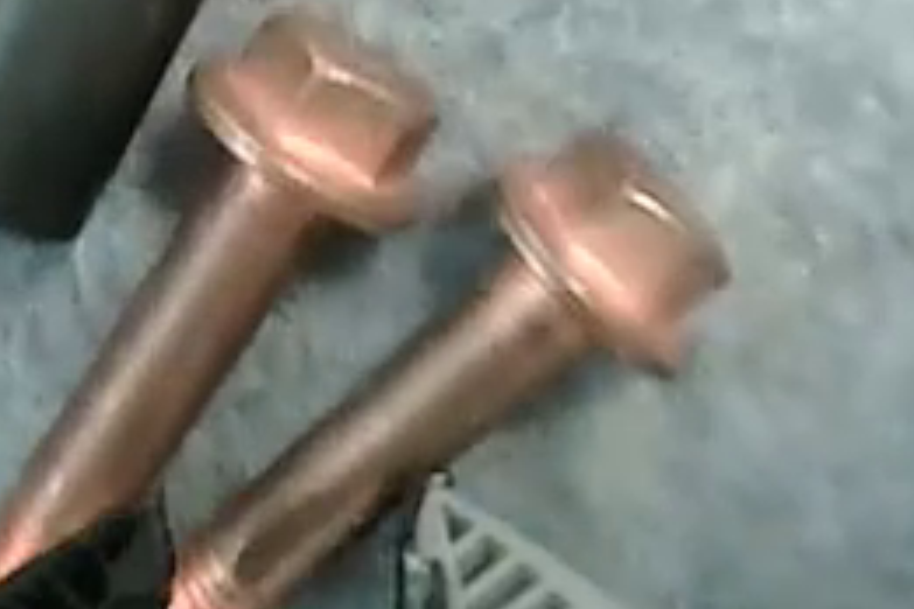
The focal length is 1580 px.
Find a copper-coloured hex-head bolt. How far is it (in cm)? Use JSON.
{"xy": [611, 264], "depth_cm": 11.9}
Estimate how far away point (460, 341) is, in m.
0.13
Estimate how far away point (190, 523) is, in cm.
14.5
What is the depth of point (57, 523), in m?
0.14
